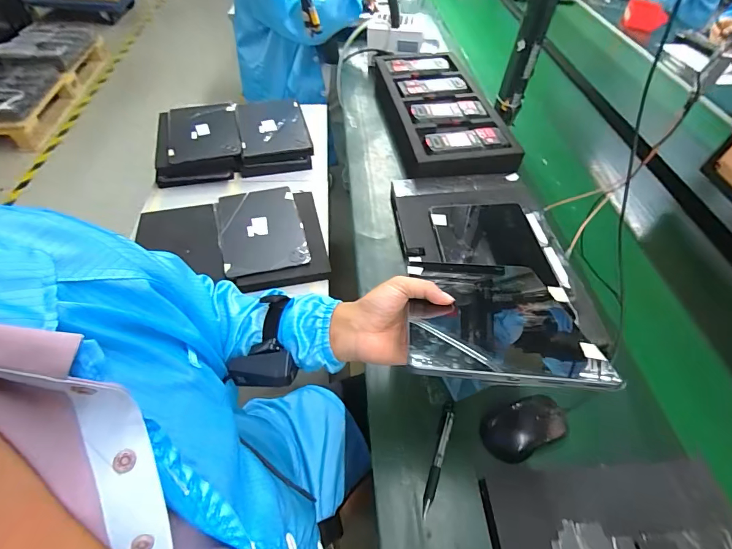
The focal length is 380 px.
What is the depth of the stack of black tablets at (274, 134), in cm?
103.2
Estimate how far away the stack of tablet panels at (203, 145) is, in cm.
98.3
